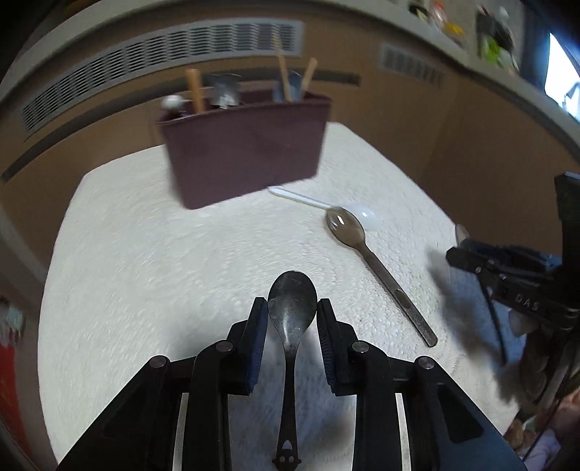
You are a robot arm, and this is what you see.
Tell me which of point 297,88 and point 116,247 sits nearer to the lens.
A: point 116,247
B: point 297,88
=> A
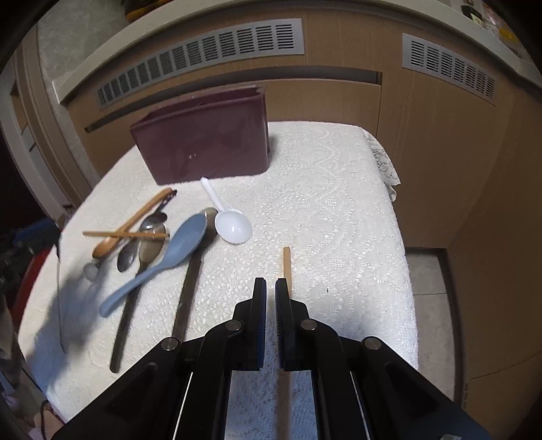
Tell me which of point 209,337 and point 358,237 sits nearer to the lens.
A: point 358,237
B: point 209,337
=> B
